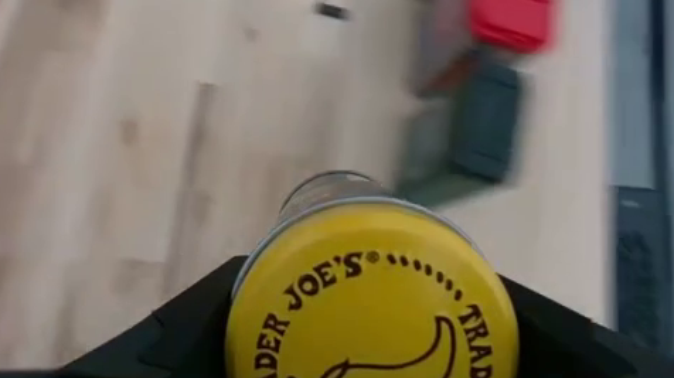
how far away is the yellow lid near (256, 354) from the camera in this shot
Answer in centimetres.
Depth: 7.3 centimetres.

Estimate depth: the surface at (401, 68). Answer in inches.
I'd say 11.9 inches.

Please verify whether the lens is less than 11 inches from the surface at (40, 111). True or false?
false

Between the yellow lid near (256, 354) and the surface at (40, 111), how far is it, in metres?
Estimated: 0.398 metres.

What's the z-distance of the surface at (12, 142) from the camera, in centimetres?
Estimated at 36.6 centimetres.

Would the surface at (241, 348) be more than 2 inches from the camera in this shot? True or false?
true

